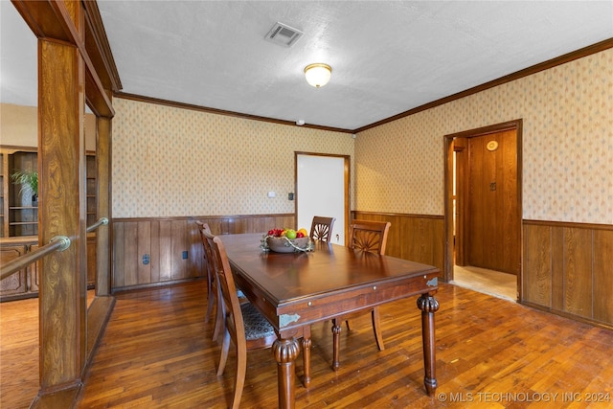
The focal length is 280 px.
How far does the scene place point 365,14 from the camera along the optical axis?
2.08 meters

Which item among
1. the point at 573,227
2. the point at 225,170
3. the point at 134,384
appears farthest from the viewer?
the point at 225,170

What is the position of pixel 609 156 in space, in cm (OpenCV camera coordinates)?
(266, -42, 245)

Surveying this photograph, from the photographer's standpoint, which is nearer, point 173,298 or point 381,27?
point 381,27

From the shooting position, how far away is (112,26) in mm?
2193

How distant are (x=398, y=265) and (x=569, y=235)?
223cm

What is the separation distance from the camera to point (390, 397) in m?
1.63

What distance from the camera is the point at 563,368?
1.90 meters

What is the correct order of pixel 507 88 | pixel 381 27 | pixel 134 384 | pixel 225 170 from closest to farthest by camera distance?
pixel 134 384
pixel 381 27
pixel 507 88
pixel 225 170

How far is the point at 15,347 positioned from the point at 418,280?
10.0 feet

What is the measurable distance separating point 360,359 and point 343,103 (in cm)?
325

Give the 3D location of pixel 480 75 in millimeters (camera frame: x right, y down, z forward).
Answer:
(1920, -1428, 3084)

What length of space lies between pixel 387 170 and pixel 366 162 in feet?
1.92

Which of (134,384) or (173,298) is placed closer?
(134,384)

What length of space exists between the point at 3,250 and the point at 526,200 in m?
5.79

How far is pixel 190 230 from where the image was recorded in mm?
3984

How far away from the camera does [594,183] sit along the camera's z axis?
8.31ft

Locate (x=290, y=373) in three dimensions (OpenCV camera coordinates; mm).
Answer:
(-66, 703, 1164)

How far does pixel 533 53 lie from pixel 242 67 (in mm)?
2799

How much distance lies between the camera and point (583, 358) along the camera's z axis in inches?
78.9

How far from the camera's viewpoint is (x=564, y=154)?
2.72 m

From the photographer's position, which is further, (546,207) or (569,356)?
(546,207)

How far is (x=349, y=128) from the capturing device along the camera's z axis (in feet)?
17.7
